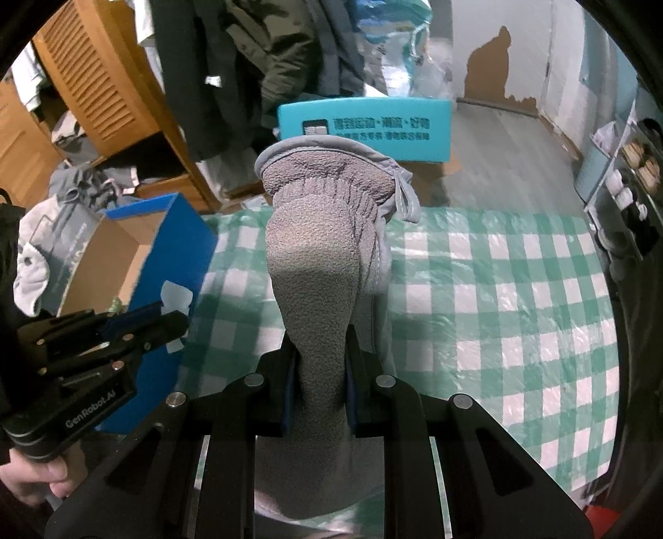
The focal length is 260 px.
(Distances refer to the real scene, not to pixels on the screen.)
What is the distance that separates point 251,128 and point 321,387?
597mm

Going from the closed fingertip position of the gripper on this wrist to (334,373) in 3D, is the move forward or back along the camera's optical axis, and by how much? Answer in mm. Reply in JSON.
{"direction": "back", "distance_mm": 42}

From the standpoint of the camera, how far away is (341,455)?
0.088m

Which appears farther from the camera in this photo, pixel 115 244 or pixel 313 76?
pixel 313 76

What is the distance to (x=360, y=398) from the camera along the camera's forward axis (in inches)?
2.78

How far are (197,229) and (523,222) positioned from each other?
463mm

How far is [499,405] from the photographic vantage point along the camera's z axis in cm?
20.0

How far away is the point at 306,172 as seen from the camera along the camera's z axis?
10.9 cm

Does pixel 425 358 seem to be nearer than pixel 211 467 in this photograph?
No

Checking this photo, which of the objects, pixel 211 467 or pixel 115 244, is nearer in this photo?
pixel 211 467

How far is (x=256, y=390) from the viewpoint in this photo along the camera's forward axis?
71 millimetres

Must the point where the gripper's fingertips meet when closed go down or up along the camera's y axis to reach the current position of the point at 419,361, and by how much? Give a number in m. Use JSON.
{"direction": "down", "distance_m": 0.065}

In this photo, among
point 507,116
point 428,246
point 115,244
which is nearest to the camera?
point 428,246

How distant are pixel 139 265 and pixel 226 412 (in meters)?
0.465

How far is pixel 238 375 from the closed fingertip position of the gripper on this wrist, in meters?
0.186

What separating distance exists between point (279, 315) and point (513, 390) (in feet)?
0.968

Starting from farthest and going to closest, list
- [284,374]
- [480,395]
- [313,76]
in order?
[313,76] > [480,395] > [284,374]

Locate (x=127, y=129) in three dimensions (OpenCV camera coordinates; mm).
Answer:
(-647, -463, 573)

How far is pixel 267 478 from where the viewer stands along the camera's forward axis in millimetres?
83

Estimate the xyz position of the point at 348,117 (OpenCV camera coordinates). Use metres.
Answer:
(0.051, -0.284, 0.420)

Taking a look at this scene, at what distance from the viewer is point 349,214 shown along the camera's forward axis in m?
0.110

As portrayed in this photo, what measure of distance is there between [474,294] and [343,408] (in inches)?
9.95

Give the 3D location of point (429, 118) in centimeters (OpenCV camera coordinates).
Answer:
(20.7, -28.6, 39.6)

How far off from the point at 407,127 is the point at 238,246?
1.232 feet

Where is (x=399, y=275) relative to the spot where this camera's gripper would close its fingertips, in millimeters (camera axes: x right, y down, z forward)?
(93, -27, 169)

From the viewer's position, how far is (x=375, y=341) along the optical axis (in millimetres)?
130

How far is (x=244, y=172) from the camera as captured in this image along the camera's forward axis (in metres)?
0.806
